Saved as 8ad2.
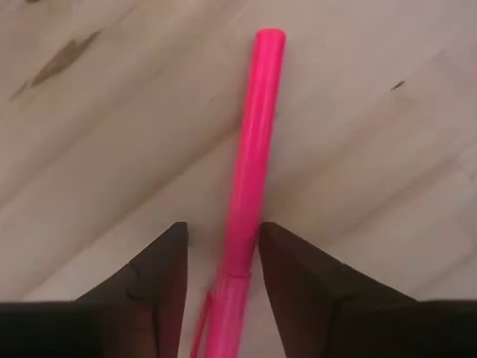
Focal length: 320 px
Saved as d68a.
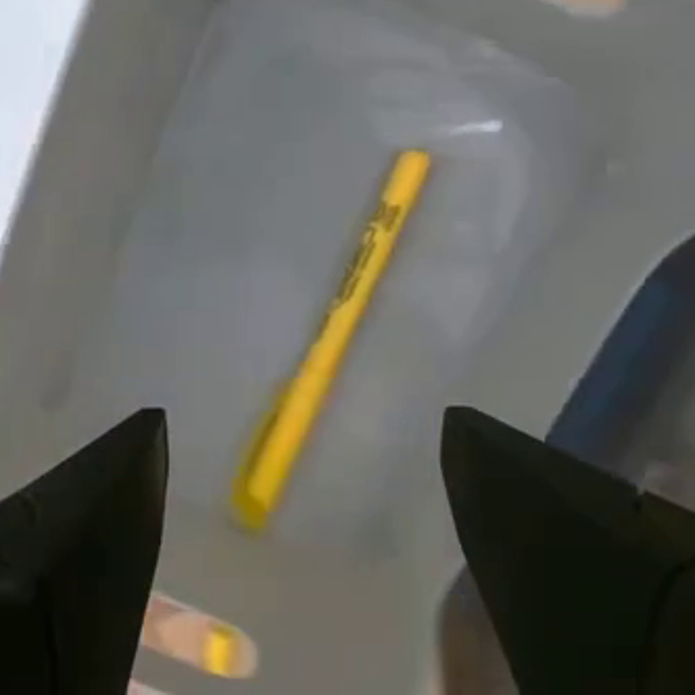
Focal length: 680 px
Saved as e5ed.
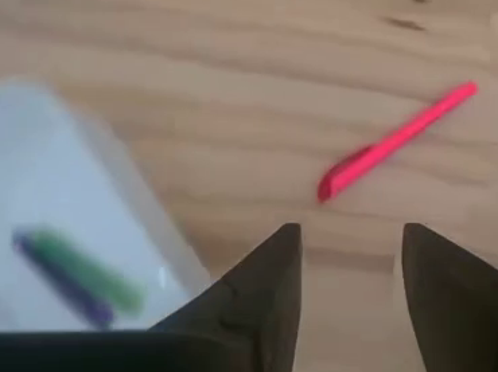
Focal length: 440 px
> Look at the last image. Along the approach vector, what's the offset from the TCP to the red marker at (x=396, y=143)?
approximately 19.9 centimetres
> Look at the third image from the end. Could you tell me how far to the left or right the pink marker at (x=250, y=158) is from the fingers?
right: 0.6 centimetres
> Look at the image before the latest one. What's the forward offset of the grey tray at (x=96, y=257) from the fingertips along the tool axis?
approximately 10.4 centimetres
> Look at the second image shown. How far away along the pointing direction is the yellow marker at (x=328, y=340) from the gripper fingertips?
approximately 10.7 centimetres
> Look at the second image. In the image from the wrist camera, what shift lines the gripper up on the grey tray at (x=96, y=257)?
left: 5.7 centimetres, up: 0.4 centimetres
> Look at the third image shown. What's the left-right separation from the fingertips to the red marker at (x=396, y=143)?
right: 4.7 centimetres
